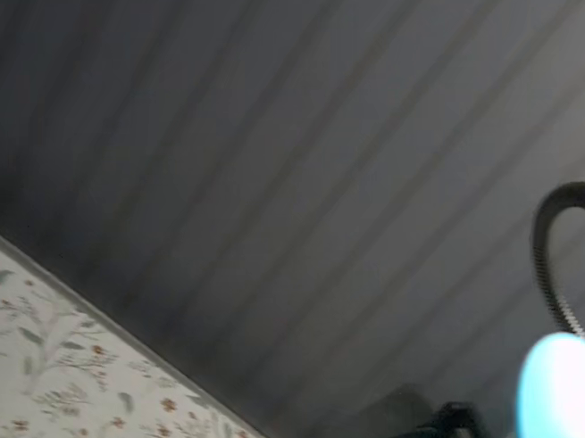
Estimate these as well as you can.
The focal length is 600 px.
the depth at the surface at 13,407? 55.4cm
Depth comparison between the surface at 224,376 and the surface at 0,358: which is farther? The surface at 224,376
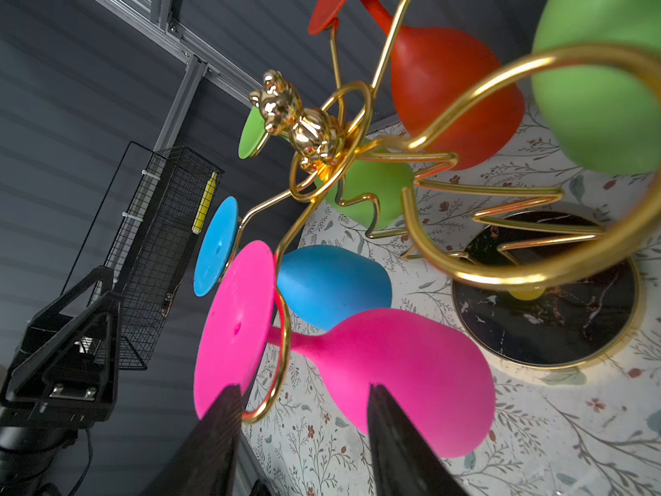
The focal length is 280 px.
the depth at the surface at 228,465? 7.9cm
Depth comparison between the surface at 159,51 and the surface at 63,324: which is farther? The surface at 159,51
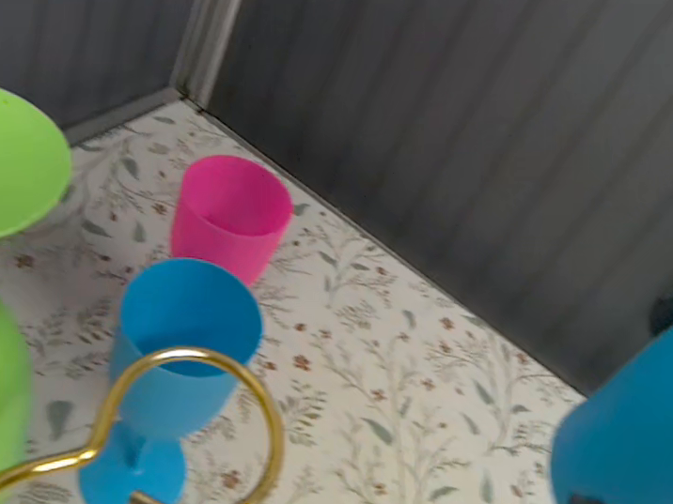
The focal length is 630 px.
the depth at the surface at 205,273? 41.4cm
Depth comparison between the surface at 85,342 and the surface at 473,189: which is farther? The surface at 473,189
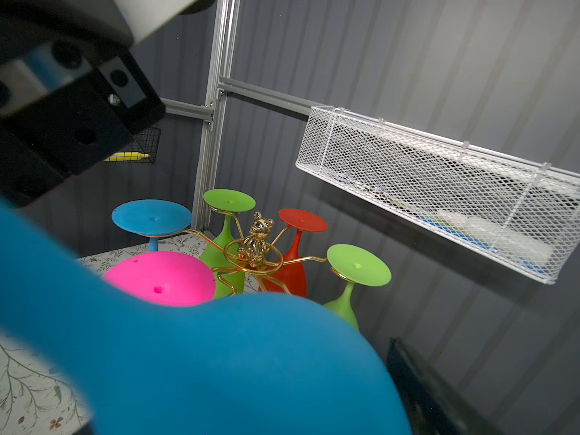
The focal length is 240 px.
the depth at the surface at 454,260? 43.8cm
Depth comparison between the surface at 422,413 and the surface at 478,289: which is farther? The surface at 478,289
